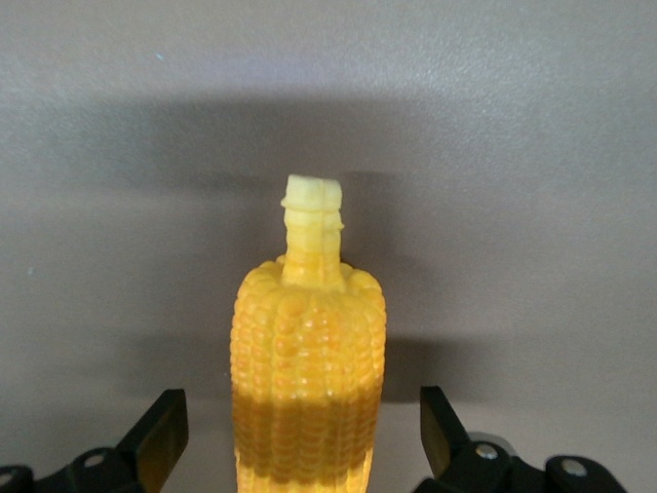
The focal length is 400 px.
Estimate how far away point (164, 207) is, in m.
0.149
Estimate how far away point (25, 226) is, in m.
0.156
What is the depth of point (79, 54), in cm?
13.5
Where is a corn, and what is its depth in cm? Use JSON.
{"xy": [307, 359], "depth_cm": 11.5}
